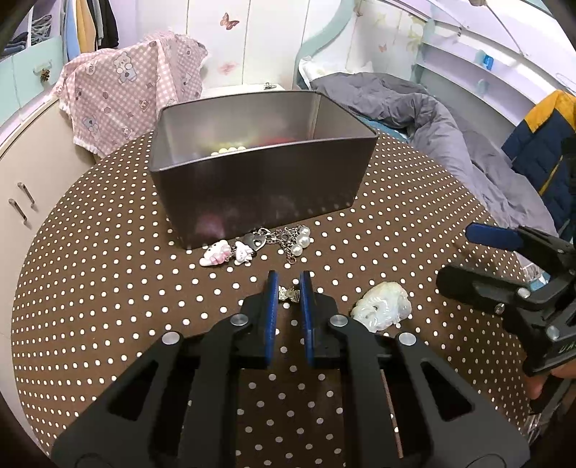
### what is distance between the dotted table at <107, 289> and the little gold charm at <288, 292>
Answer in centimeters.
12.6

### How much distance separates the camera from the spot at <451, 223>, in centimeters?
18.9

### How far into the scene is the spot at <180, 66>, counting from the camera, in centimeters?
76.9

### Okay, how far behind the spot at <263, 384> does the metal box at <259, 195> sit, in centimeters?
3.3

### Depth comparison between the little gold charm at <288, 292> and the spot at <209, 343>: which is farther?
little gold charm at <288, 292>

